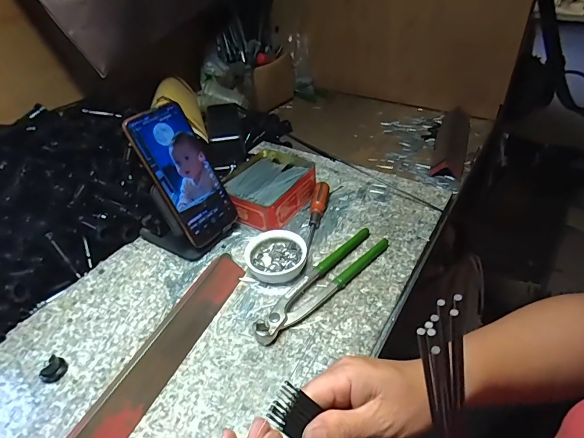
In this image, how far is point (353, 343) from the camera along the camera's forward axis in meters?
0.39

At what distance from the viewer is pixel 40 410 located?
37.1 centimetres

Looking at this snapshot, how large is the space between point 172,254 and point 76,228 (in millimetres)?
135

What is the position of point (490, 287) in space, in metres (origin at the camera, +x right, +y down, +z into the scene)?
(0.656, 0.227, 1.234)

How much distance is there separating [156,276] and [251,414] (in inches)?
8.64

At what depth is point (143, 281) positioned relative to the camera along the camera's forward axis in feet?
1.59

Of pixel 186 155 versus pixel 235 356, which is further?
pixel 186 155

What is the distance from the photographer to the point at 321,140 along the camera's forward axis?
784 millimetres

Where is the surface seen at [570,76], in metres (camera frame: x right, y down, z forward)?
(0.514, -0.263, 0.681)

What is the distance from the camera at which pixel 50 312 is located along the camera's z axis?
462 mm

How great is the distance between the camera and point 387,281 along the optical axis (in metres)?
0.45

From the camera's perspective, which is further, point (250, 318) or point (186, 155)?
point (186, 155)

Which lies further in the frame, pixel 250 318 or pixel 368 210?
pixel 368 210

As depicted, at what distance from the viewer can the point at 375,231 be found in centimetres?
51.7

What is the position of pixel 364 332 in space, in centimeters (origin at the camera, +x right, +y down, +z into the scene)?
(7.6, 11.8, 39.9)

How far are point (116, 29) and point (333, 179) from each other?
0.40 m

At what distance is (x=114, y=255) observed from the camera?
528 mm

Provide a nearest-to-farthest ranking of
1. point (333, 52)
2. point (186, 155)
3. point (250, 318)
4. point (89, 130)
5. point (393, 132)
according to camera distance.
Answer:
point (250, 318) → point (186, 155) → point (89, 130) → point (393, 132) → point (333, 52)

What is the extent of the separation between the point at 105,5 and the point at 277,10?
0.55 metres

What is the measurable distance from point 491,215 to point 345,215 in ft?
4.55

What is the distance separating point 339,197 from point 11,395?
1.439ft

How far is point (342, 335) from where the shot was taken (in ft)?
1.31

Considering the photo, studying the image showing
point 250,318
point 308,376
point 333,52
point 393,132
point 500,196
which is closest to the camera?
point 308,376
